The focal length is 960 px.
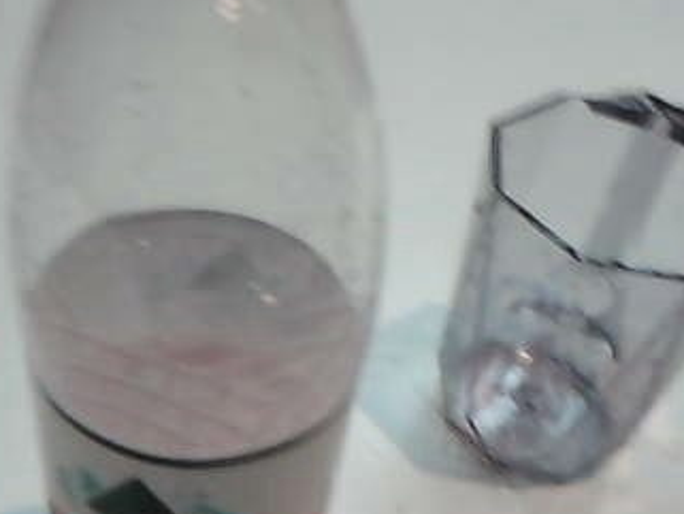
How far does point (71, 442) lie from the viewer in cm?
16.6

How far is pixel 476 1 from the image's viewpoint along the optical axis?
1.837 ft

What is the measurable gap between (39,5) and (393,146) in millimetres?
193

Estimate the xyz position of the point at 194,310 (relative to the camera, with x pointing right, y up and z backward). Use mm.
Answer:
(-22, -8, -145)

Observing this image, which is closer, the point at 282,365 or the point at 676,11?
the point at 282,365

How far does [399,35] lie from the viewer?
1.710 feet

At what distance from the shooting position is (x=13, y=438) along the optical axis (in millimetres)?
307

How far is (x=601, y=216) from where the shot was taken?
12.77 inches

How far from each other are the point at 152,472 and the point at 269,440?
2.1 cm

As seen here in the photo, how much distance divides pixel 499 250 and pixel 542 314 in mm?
22

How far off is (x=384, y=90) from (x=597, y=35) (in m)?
0.146

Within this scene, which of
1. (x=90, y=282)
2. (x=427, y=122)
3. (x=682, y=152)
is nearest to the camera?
(x=90, y=282)

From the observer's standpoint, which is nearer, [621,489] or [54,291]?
[54,291]

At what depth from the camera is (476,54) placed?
52.0cm

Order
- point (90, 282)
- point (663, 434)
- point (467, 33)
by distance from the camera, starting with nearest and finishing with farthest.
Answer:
point (90, 282), point (663, 434), point (467, 33)

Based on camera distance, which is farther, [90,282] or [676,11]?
[676,11]

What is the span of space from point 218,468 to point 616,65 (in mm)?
428

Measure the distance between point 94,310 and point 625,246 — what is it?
224 millimetres

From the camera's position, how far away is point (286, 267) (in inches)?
5.71

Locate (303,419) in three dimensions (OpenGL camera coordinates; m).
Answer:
(-0.007, -0.028, -0.164)

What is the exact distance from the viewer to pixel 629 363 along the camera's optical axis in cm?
27.4

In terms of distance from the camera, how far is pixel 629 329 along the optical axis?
26.4 centimetres

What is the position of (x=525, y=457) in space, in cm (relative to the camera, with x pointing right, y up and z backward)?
(6.0, -6.6, -31.5)
